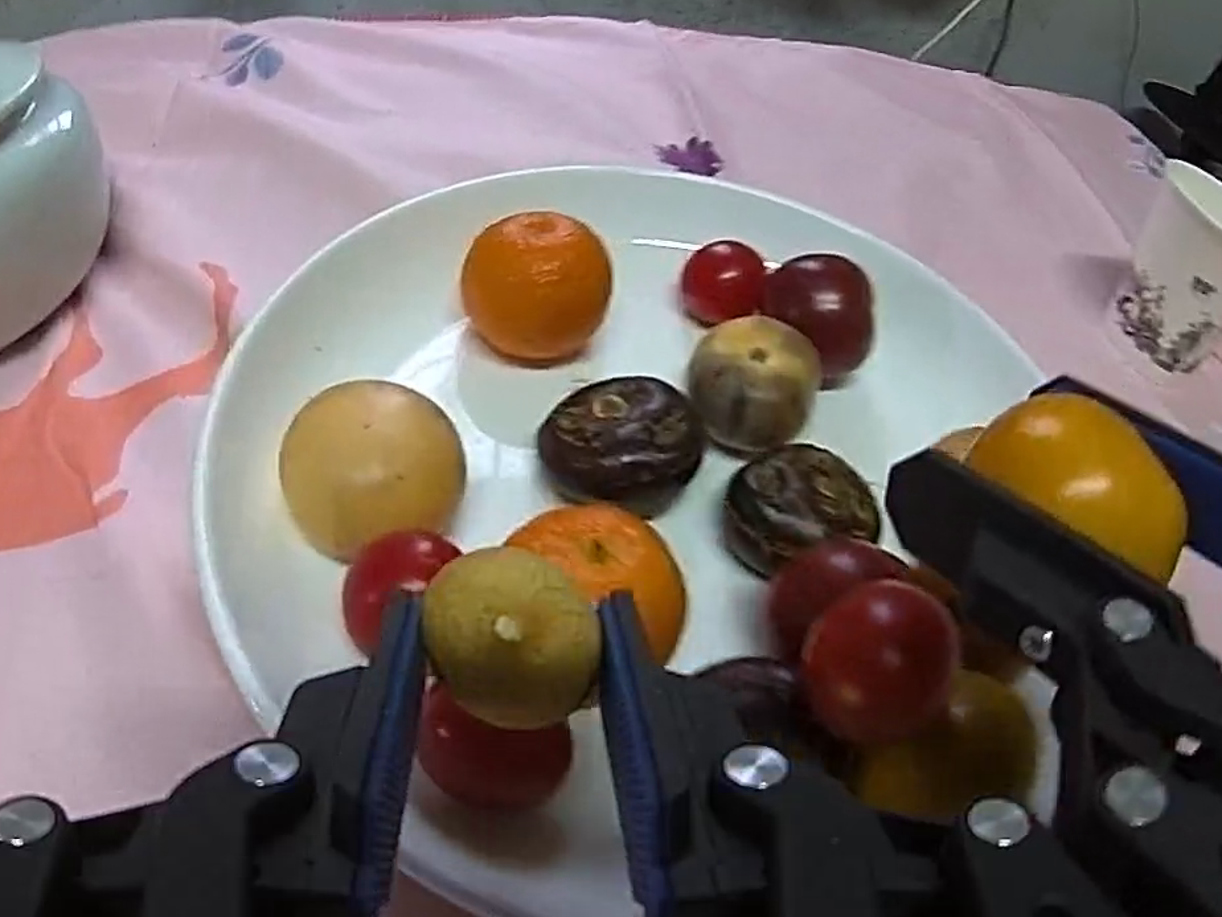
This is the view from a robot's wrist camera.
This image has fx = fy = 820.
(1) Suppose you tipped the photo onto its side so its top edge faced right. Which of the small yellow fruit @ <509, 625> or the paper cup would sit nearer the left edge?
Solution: the small yellow fruit
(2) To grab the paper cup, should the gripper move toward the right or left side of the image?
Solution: right
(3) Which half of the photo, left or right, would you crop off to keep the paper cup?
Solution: left
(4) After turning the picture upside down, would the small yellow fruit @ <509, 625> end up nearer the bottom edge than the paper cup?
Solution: no
